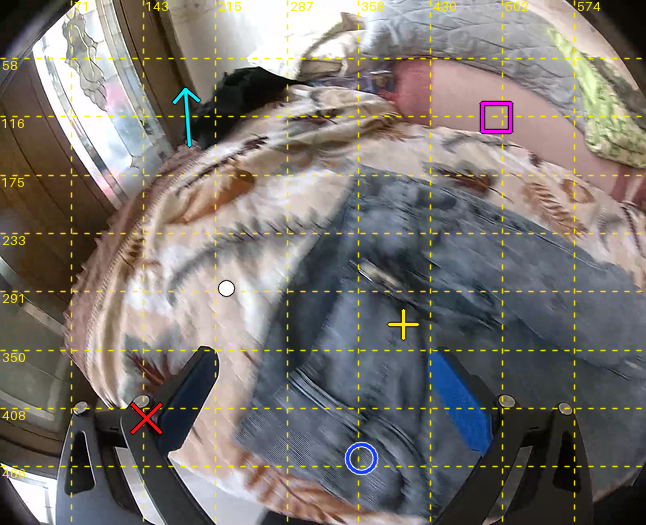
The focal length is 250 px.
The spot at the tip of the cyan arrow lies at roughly 0.722 m from the camera.
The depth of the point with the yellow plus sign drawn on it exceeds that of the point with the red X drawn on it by 0.142 m.
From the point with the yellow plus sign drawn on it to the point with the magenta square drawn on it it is 0.580 m.
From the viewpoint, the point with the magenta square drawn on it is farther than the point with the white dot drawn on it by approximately 0.125 m.
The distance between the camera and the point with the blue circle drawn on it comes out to 0.141 m.
